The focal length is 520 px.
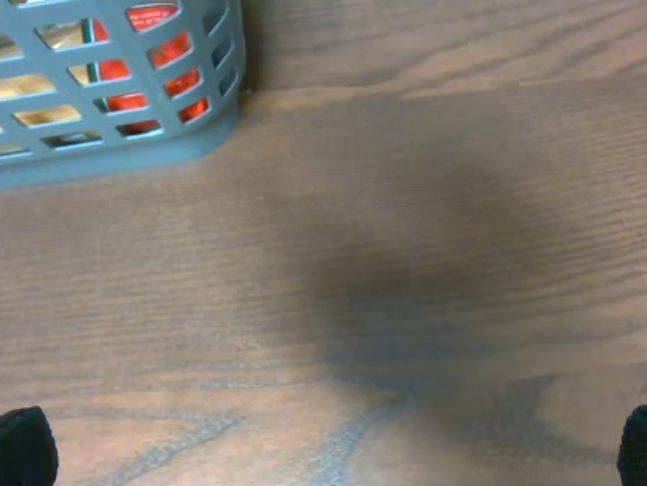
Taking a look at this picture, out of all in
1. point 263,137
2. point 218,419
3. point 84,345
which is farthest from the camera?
point 263,137

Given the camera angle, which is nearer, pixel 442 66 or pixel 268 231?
pixel 268 231

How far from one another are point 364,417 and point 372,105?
0.621ft

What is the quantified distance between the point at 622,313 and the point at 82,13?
0.926 ft

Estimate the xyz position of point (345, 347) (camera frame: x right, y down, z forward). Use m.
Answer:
(0.012, 0.054, 0.270)

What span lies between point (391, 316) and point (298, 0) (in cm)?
23.6

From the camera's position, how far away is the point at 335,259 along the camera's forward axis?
11.40 inches

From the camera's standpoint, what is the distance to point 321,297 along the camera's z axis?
281 millimetres

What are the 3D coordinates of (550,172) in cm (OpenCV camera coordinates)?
(13.5, -4.2, 30.1)

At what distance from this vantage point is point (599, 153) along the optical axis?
0.998 feet

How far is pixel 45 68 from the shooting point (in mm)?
217

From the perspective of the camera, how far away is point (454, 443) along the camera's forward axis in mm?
246

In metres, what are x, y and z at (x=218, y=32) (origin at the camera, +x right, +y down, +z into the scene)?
(-0.048, -0.096, 0.244)

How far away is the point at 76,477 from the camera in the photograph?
10.00 inches

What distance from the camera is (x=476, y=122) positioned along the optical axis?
31.9 centimetres

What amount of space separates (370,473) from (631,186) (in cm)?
22.0

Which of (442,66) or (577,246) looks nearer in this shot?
(577,246)

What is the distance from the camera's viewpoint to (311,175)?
31.2 centimetres

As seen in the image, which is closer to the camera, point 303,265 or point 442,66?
point 303,265

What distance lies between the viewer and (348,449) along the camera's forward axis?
0.817ft

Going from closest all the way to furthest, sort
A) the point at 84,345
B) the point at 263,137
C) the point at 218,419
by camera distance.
1. the point at 218,419
2. the point at 84,345
3. the point at 263,137

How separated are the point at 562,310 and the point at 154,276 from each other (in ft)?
0.730

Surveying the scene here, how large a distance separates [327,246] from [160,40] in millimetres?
132
